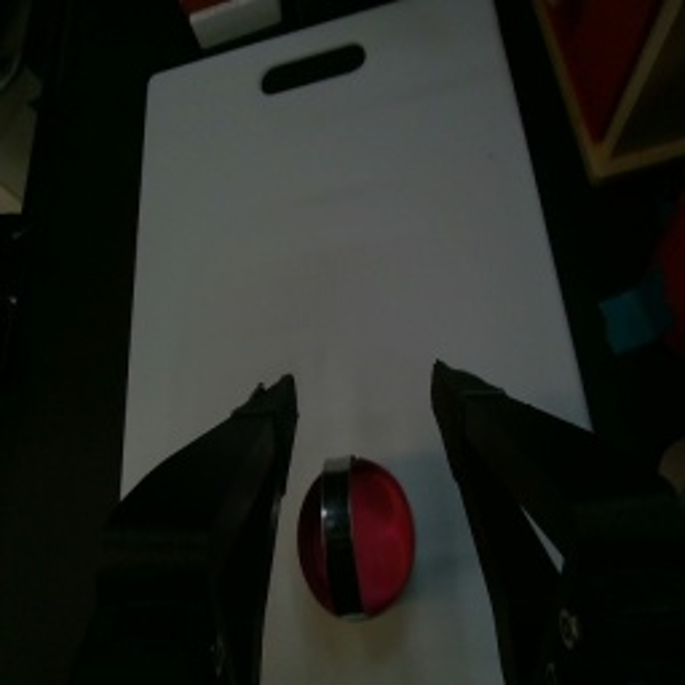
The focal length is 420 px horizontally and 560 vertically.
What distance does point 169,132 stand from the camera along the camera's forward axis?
31.8 centimetres

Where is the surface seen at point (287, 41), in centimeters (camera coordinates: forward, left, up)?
(31.6, 4.0, 17.2)

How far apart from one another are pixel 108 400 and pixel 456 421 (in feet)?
0.771

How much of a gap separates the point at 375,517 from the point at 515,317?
10.9 centimetres

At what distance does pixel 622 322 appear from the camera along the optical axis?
0.212m

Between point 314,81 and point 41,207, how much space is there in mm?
234

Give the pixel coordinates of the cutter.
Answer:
(362, 528)

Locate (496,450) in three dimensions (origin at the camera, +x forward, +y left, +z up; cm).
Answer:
(9.8, -3.7, -1.9)

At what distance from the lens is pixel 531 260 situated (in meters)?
0.229

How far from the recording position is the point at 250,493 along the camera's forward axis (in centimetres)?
9.3

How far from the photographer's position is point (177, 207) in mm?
296

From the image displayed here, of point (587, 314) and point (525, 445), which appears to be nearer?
point (525, 445)

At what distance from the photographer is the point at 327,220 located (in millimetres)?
265

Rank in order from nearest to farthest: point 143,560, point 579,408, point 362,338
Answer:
point 143,560, point 579,408, point 362,338

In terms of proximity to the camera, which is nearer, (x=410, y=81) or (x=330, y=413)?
(x=330, y=413)

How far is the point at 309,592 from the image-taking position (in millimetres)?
208

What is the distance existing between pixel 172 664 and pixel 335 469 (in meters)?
0.104

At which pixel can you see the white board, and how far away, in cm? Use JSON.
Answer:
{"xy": [322, 242], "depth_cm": 26.2}

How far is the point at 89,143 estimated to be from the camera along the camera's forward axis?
1.120 feet
